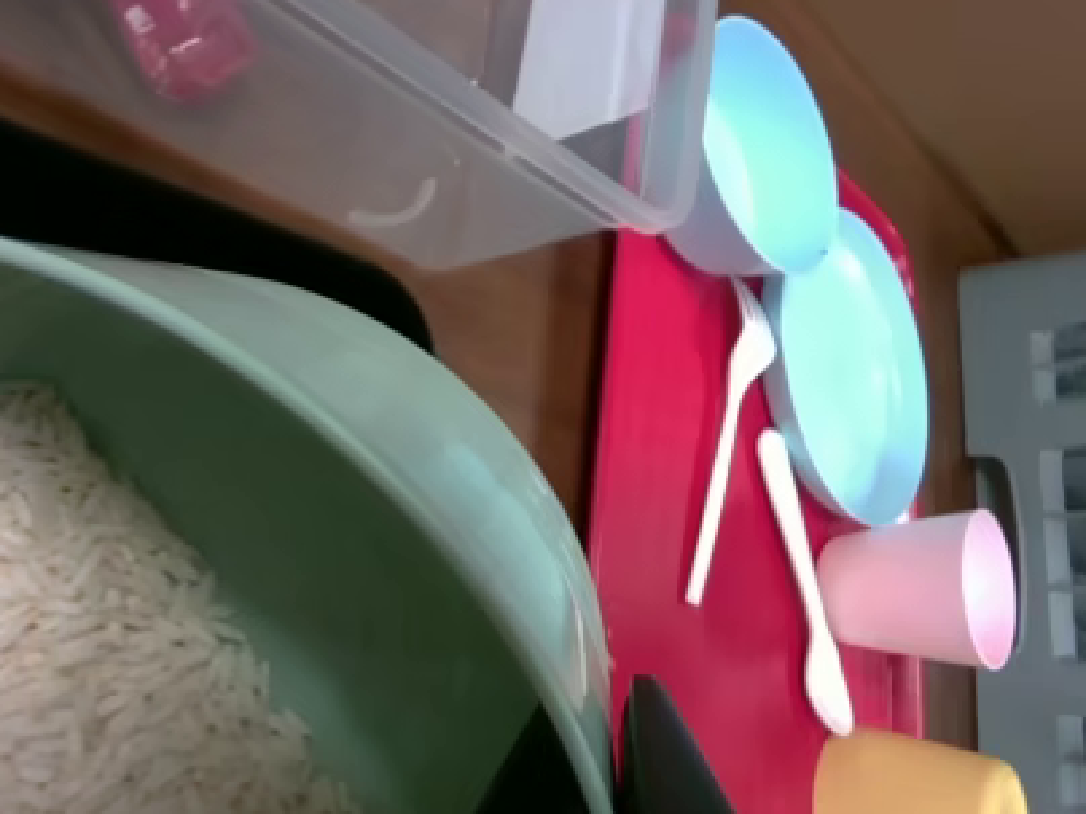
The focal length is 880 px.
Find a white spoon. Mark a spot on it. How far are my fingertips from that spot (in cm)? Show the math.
Where the fingertips would meet: at (605, 717), depth ≈ 9.5 cm
White spoon: at (823, 675), depth ≈ 43.6 cm
Ahead = object depth - fingertip depth = 43.6 - 9.5 = 34.1 cm
Right of the fingertips ≈ 10.6 cm
Down from the fingertips ≈ 10.0 cm
Distance = √(ahead² + right² + down²) = √(34.1² + 10.6² + 10.0²) = 37.1 cm
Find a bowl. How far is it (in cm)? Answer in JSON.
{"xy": [764, 181], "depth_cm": 44.1}
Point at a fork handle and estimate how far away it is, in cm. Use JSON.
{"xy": [740, 382], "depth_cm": 40.9}
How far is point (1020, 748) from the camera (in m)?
0.60
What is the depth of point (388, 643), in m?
0.12
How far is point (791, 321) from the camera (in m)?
0.47
